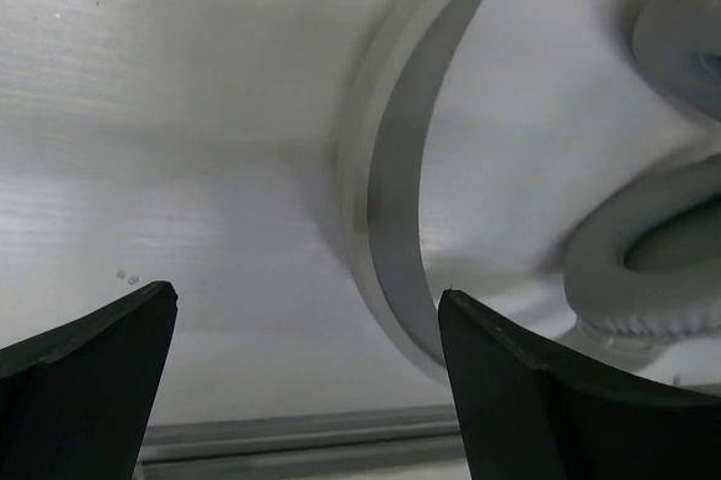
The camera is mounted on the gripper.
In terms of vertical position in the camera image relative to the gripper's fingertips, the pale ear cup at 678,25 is further up.
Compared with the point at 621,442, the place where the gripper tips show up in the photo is higher.
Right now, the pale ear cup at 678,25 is 0.167 m from the gripper tips.
